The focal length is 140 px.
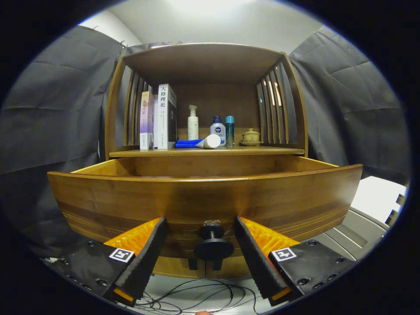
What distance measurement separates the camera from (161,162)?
0.410 meters

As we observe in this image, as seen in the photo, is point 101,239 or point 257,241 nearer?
point 257,241

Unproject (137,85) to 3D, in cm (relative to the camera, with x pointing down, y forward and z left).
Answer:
(-32.6, 43.7, 27.5)

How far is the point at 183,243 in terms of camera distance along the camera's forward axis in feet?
0.471

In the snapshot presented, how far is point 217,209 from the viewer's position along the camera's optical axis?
13.9cm

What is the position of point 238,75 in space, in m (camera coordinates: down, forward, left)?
(-0.429, 0.538, -0.136)

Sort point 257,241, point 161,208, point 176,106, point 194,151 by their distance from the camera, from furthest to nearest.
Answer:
point 176,106 > point 194,151 > point 161,208 > point 257,241

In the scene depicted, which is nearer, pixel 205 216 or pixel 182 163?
pixel 205 216

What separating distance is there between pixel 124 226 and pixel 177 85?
721mm

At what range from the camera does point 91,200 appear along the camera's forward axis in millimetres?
131

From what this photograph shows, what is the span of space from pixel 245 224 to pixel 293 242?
0.054 meters

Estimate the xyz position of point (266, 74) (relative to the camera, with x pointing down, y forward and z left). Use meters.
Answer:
(-0.424, 0.498, -0.252)

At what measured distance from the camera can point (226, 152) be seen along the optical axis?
328mm

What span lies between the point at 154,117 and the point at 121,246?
1.551ft

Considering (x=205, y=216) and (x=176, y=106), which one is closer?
(x=205, y=216)

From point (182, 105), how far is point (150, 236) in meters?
0.665

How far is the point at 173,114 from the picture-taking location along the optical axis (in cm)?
53.6

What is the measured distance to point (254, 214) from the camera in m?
0.143

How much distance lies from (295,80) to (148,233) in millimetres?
526

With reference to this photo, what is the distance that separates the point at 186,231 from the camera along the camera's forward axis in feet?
0.464

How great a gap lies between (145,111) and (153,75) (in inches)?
9.45

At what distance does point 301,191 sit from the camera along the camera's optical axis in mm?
143

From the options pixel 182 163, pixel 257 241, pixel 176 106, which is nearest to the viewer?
pixel 257 241
